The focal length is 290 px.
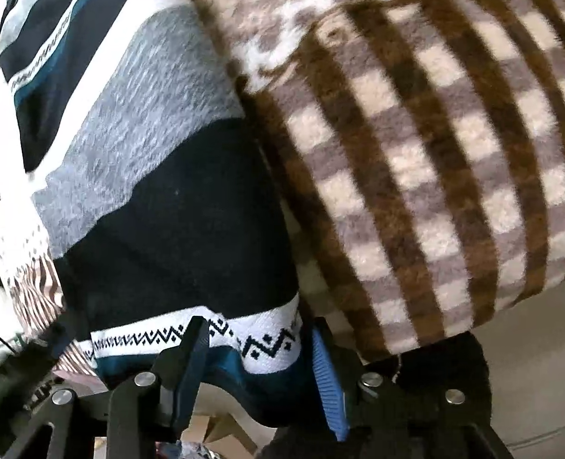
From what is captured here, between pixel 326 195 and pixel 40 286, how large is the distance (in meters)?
0.42

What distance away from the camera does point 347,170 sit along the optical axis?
0.12 m

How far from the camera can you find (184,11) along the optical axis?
0.355ft

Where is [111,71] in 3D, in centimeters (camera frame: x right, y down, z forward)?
(-10.6, -10.5, 14.0)

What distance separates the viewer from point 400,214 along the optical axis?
11.5cm

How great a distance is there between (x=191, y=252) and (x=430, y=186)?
0.11 metres

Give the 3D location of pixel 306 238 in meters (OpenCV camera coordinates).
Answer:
(0.011, 0.004, 0.137)

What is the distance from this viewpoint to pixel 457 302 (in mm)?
119

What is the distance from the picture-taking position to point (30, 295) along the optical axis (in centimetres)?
34.4

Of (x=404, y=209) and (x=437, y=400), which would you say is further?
(x=404, y=209)

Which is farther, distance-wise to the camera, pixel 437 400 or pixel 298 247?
pixel 298 247

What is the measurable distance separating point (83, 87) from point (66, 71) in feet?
0.14

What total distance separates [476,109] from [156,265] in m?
0.18

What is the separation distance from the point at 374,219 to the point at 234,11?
0.403 ft

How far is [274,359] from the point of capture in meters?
0.12

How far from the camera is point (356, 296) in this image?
0.14 metres

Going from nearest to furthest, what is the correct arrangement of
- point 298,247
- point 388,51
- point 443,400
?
point 443,400
point 388,51
point 298,247

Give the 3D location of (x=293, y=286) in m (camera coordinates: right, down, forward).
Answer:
(0.005, 0.025, 0.122)

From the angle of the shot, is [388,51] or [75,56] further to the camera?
[75,56]

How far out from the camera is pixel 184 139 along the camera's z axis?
118mm

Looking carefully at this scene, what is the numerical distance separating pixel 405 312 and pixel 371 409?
0.07 metres

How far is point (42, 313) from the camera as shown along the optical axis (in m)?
0.33

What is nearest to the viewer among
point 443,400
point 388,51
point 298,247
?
point 443,400
